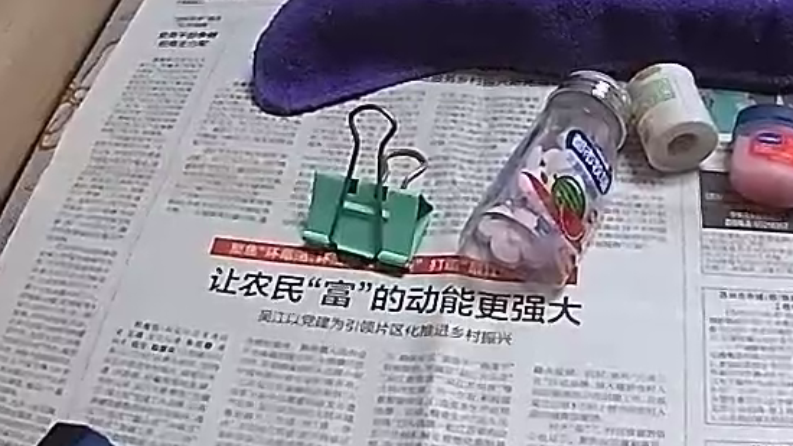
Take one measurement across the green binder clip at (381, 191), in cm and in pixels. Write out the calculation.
Real size ≈ 3.7 cm
Edge pixels: (340, 173), (432, 214)
Apparent size = √((432 - 340)² + (214 - 173)²) = 101 px
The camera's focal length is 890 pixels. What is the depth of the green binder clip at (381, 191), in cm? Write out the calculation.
Depth = focal length × real size / apparent size = 890 × 3.7 / 101 = 32.6 cm
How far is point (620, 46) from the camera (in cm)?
36.1
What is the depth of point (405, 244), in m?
0.310
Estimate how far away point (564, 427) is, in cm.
27.0
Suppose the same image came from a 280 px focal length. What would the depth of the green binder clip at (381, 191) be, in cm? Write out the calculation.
Depth = focal length × real size / apparent size = 280 × 3.7 / 101 = 10.3 cm
